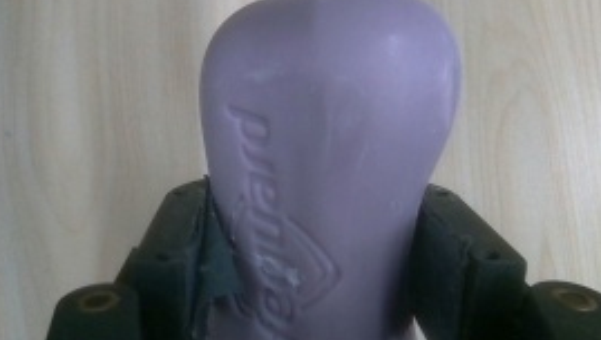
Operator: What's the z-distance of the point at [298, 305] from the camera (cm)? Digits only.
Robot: 7.7
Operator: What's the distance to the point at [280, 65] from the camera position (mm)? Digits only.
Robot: 68
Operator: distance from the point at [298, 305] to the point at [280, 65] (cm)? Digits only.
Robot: 3.7
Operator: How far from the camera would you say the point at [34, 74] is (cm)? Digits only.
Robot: 17.1
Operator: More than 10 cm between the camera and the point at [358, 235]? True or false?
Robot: false
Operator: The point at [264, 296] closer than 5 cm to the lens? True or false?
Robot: false
